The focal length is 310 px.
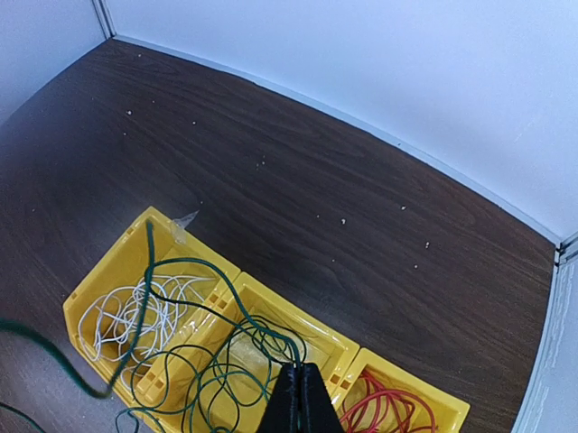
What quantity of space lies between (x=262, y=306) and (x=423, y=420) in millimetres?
185

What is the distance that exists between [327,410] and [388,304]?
0.286 m

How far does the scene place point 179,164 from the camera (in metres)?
0.416

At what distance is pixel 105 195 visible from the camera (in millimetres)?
387

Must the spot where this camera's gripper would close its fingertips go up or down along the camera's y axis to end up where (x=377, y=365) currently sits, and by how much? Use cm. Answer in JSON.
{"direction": "down", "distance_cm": 6.8}

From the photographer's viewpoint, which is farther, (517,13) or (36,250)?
(36,250)

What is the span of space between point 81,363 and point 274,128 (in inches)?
16.49

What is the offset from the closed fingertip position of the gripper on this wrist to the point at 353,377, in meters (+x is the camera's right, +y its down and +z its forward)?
(0.046, 0.075, 0.126)

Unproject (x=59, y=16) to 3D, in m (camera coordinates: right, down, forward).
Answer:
(-0.596, -0.505, 0.503)

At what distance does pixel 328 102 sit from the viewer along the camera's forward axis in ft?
1.610

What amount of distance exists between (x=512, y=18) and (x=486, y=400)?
1.440ft

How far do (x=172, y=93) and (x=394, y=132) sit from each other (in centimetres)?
39.4

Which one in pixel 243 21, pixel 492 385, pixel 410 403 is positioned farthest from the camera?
pixel 243 21

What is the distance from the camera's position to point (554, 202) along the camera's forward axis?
355mm

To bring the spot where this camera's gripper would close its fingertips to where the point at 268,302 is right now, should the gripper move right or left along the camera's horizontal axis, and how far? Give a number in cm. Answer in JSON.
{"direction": "left", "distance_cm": 2.2}

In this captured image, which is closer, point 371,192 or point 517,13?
point 517,13

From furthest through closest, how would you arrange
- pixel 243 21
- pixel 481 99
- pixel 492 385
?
pixel 243 21, pixel 481 99, pixel 492 385

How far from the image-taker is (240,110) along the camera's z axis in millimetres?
474

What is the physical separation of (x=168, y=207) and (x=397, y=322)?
0.316 meters

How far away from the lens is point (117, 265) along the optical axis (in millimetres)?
272

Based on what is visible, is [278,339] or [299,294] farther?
[299,294]

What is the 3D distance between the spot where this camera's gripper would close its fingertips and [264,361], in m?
0.223

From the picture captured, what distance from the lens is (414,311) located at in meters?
0.323

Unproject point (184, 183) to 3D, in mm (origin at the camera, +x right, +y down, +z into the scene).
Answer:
(-149, -43, 400)

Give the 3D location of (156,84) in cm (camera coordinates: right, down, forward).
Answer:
(-26.3, -25.1, 51.4)

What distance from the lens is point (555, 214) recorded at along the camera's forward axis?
365mm

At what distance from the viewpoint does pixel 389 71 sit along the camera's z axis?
38.6 cm
